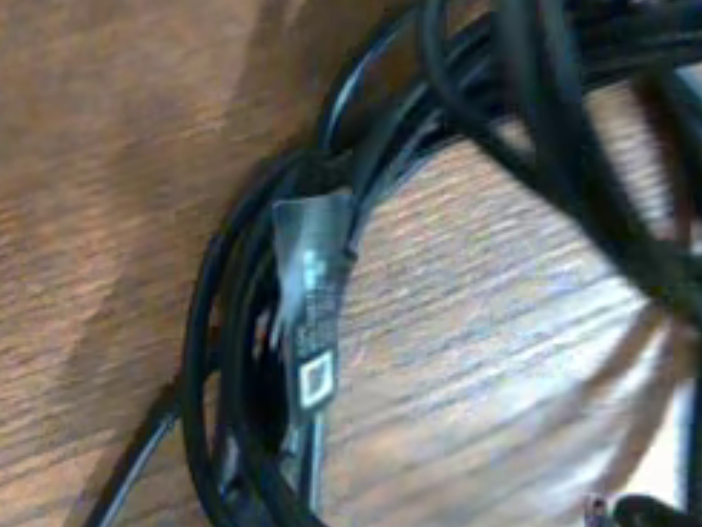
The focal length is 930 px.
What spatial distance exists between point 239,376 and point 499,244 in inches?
2.09

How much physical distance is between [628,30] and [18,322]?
0.100 metres

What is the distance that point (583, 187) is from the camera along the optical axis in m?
0.107

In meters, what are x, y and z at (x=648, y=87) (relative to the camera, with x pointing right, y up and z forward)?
(0.051, 0.031, 0.173)

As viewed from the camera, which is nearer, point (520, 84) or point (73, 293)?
point (520, 84)

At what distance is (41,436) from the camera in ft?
0.479

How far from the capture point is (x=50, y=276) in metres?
0.145

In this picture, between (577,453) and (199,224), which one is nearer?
(199,224)

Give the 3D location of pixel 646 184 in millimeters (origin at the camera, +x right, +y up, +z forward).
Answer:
(50, 14, 174)

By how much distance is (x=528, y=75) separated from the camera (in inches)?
4.29

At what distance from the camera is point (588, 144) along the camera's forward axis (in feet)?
0.353

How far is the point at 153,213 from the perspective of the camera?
0.149m

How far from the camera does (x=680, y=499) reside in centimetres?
18.0

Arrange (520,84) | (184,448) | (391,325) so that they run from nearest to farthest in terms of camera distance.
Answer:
(520,84)
(184,448)
(391,325)

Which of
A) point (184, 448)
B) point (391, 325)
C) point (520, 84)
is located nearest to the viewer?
point (520, 84)

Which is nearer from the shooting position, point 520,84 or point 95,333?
point 520,84

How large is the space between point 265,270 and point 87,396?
36 millimetres

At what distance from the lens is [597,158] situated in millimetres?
107

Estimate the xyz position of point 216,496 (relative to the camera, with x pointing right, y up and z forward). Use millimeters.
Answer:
(-20, -34, 137)

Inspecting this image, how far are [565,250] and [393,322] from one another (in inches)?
1.30

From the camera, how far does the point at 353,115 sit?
0.156 m

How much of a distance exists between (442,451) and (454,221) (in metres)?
0.039

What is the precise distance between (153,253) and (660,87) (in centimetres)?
9.2
